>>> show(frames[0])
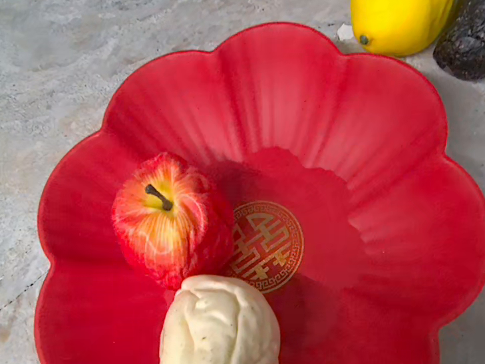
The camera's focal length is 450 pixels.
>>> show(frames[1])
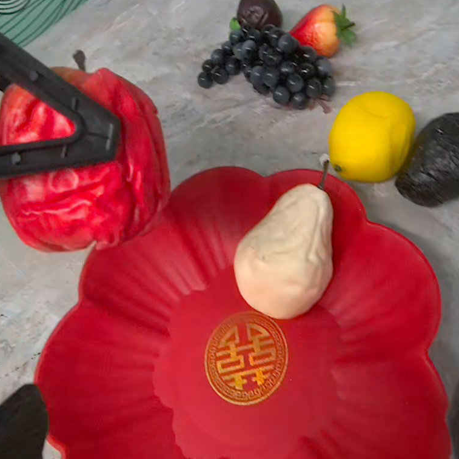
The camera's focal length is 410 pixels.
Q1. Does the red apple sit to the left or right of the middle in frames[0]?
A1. Left.

